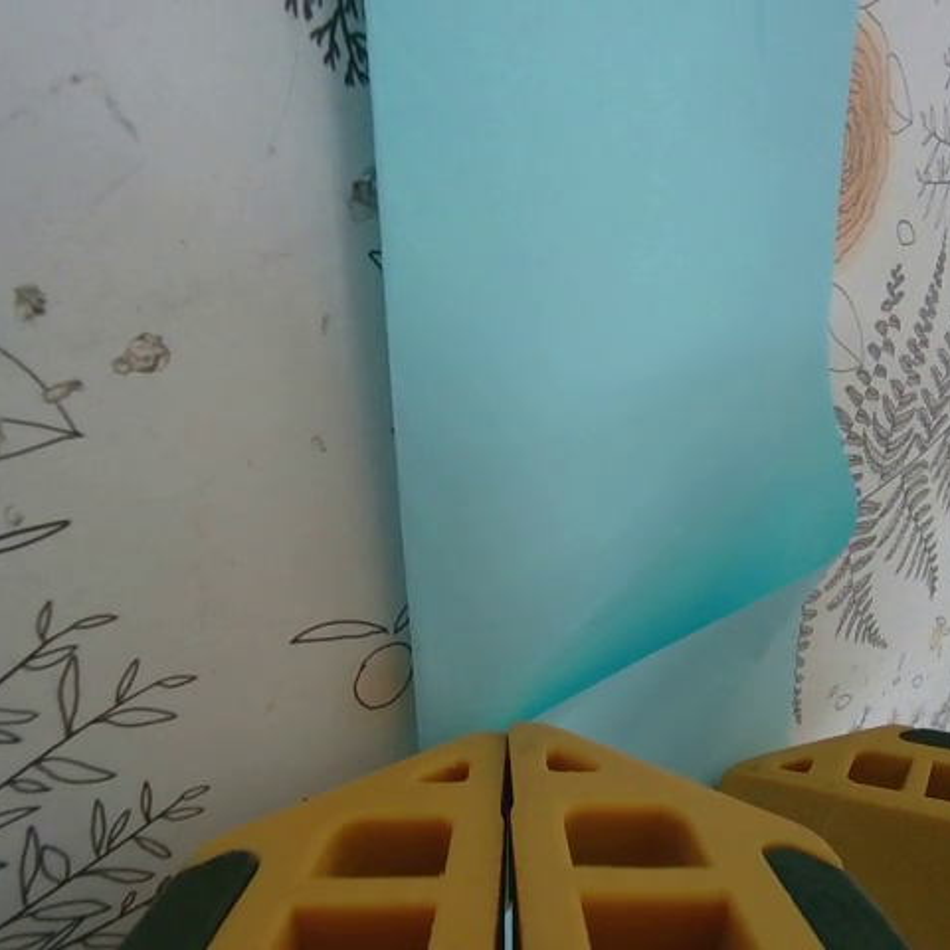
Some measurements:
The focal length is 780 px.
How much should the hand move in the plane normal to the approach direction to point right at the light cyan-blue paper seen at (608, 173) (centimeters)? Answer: right 1.2 cm, up 6.4 cm
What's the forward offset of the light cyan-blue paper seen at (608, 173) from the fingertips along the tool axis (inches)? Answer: 1.3 in
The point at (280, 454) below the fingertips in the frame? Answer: no
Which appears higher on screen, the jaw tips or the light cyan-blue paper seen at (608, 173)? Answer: the light cyan-blue paper seen at (608, 173)
